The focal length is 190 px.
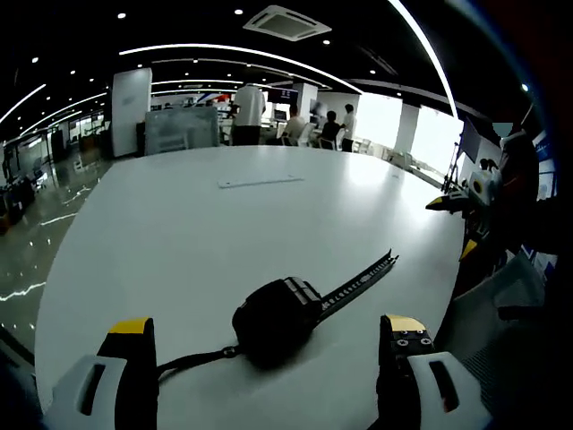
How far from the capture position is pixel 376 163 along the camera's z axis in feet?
3.34

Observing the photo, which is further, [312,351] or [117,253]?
[117,253]

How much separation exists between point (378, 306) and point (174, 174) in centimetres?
62.4

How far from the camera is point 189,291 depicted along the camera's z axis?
214mm

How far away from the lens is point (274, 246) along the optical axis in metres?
0.31

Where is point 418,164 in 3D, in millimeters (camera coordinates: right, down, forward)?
(4339, -1879, 4456)

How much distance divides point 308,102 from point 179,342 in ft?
24.25

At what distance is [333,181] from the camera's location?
23.43 inches

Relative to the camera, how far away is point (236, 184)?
0.49 meters

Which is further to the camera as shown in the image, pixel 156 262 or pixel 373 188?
pixel 373 188

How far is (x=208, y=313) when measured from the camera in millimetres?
194

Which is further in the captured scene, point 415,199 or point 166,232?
point 415,199

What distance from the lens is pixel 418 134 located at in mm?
4279

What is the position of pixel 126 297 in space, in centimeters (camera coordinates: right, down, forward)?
(-20.3, 9.7, 18.0)

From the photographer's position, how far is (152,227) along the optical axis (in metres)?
0.30

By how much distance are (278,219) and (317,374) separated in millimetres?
283

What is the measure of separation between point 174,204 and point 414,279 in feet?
1.67

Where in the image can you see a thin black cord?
(190, 361)
